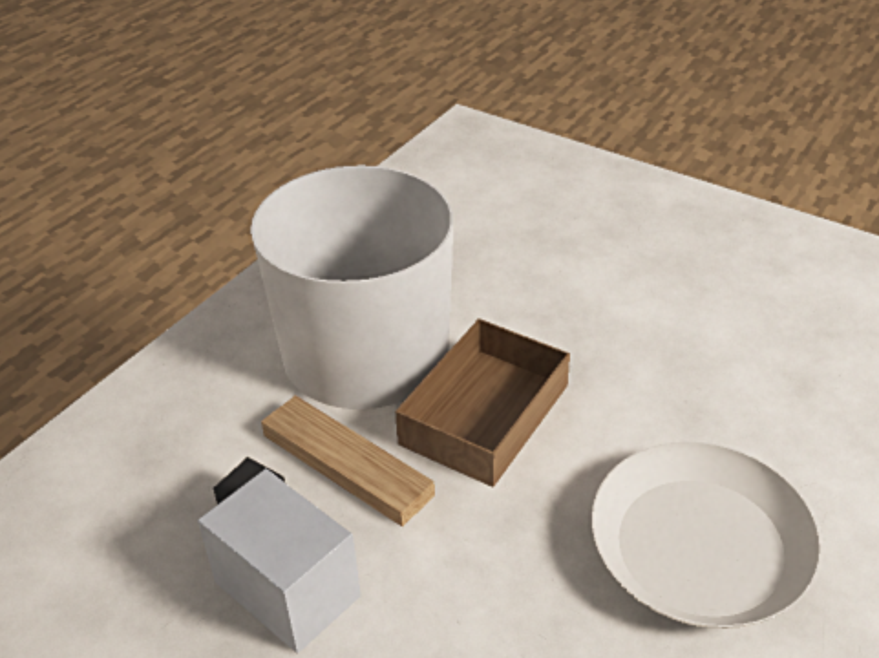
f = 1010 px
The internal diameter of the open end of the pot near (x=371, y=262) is 13.2 centimeters.
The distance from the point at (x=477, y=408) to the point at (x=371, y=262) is 15.4 centimeters.
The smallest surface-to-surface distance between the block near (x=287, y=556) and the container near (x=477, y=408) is 10.1 centimeters.
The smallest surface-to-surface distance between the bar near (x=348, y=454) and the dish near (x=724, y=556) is 10.4 centimeters.
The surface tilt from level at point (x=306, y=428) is 0 degrees.
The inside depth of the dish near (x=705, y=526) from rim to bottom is 1.8 centimeters.
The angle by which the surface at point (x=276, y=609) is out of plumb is 0 degrees.
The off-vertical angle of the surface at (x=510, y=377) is 90 degrees.
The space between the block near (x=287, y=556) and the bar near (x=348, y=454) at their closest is 5.0 centimeters.
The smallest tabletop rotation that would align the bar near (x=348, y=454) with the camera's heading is 49 degrees.
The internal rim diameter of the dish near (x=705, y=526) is 13.6 centimeters.
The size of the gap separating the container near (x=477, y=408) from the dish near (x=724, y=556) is 6.7 centimeters.
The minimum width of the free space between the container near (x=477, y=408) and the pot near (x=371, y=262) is 1.0 centimeters.
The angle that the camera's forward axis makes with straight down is 48 degrees.
